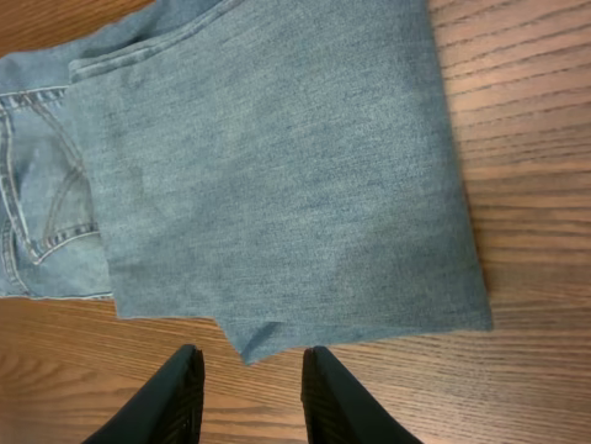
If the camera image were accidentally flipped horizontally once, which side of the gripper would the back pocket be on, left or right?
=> right
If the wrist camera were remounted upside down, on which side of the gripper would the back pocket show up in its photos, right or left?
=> right
